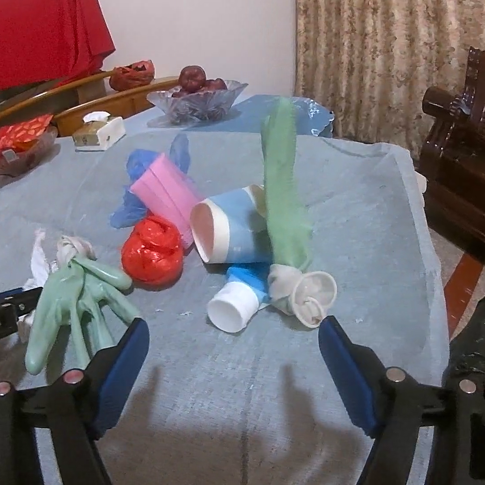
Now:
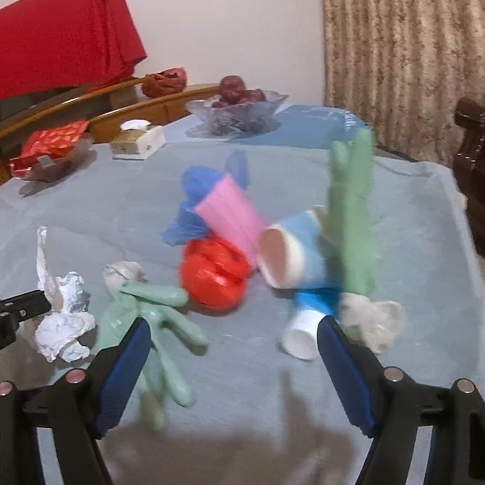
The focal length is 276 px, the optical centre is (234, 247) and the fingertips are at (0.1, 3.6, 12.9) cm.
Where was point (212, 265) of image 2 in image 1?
[143, 241]
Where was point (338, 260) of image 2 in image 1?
[266, 232]
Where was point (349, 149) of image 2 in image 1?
[271, 118]
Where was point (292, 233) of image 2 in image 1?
[221, 207]
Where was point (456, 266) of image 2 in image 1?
[406, 242]
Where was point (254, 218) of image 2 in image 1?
[189, 196]
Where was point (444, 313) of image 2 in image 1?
[391, 288]
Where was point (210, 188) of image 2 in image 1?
[147, 168]
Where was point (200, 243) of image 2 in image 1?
[139, 223]
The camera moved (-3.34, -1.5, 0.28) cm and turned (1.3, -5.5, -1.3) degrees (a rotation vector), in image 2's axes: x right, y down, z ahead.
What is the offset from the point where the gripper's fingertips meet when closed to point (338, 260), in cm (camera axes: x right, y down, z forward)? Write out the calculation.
Same point in image 1: (266, 232)
Lens distortion: too large to triangulate
Depth ≈ 19.0 cm
Right of the camera ≈ 7.6 cm
Down from the camera ≈ 1.0 cm
Offset = (right, down, depth) − fingertips = (7.6, 1.0, 19.0) − (0.1, 3.6, 12.9) = (7.5, -2.6, 6.1) cm
Between the fingers? no
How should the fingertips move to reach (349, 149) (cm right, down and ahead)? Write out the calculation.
Same point in image 1: (271, 118)
Lens distortion: too large to triangulate
Depth ≈ 16.1 cm
Right of the camera ≈ 7.6 cm
Down from the camera ≈ -6.4 cm
Offset = (right, down, depth) − fingertips = (7.6, -6.4, 16.1) − (0.1, 3.6, 12.9) = (7.5, -10.0, 3.2) cm
Between the fingers? no
